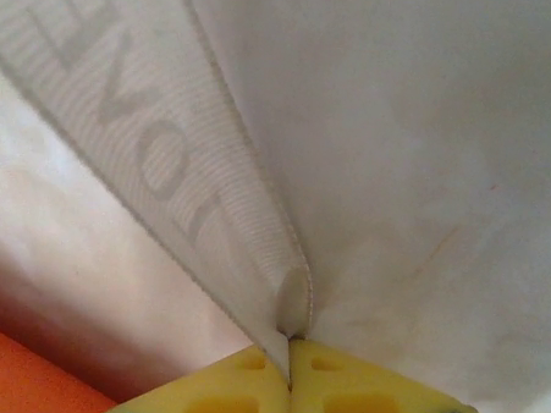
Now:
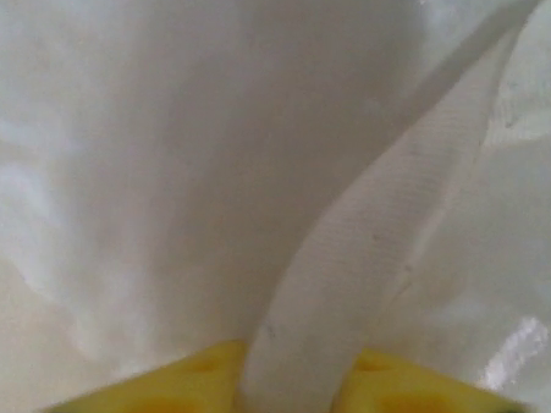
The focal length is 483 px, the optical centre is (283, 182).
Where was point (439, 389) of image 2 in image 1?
on the gripper
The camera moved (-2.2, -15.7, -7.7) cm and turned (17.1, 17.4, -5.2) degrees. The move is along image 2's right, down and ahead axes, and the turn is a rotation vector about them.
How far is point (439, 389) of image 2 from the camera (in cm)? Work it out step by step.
Match in image 1: it moves with the camera, so can't triangulate
Depth ≈ 7.0 cm
